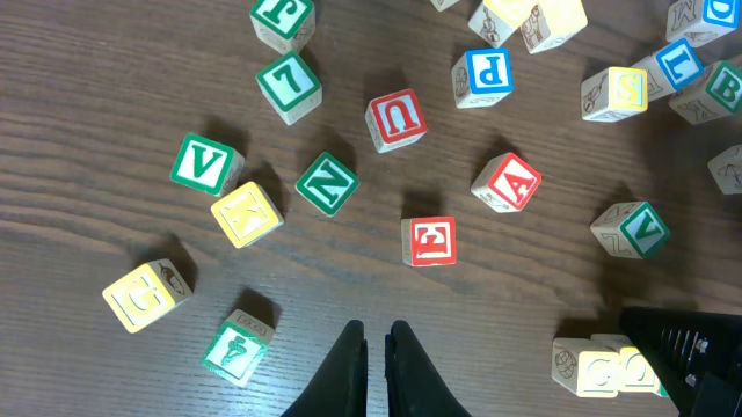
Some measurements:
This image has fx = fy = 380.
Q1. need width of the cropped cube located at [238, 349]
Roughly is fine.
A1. 3 centimeters.

